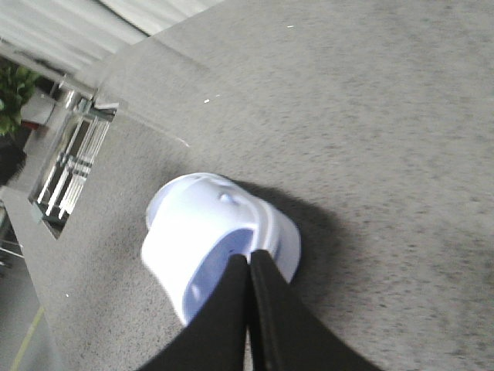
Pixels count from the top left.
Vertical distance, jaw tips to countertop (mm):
157
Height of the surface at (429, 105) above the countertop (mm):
0
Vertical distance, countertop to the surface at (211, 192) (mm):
80
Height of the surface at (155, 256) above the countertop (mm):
95
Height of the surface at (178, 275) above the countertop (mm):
93
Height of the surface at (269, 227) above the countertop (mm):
64
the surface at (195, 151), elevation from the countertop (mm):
0
